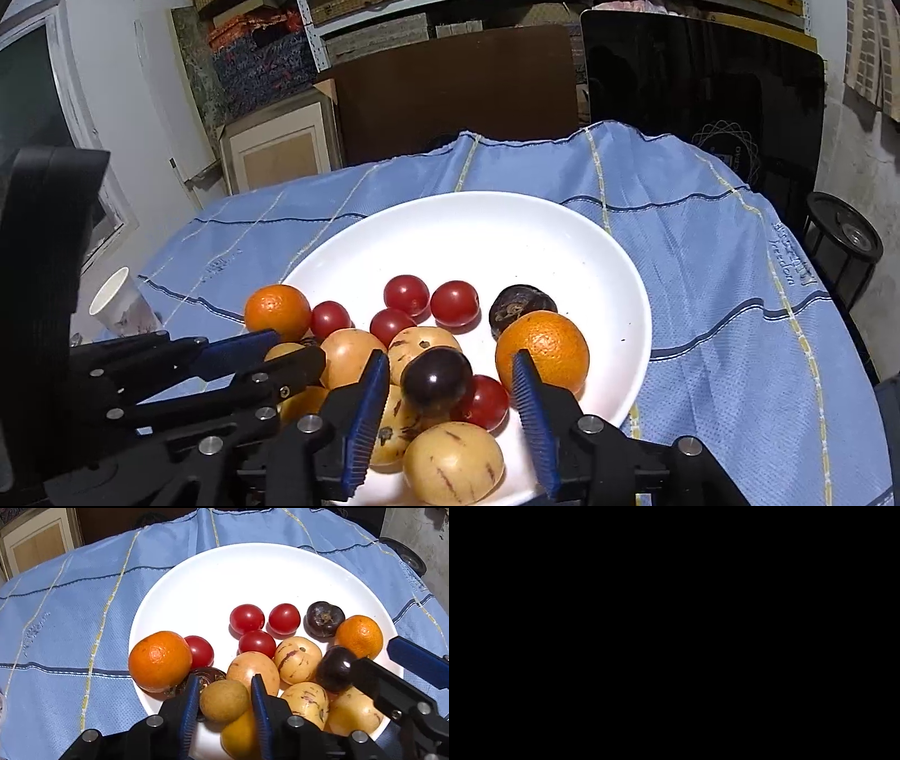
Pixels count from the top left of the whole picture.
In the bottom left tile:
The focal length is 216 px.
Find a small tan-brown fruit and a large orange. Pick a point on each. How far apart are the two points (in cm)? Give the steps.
Small tan-brown fruit: pixel (224, 700), depth ≈ 11.3 cm
Large orange: pixel (159, 660), depth ≈ 13.2 cm
Difference across the image ≈ 4.5 cm
Depth difference = 13.2 − 11.3 = 1.9 cm
Straight-line distance = √(difference across the image² + depth difference²) = √(4.5² + 1.9²) = 4.9 cm
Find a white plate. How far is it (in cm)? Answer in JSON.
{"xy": [228, 573], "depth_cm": 25.2}
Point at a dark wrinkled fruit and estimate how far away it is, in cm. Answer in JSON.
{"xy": [325, 618], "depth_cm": 19.0}
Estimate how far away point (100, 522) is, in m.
0.88
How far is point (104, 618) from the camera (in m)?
0.24
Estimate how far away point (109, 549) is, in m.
0.34
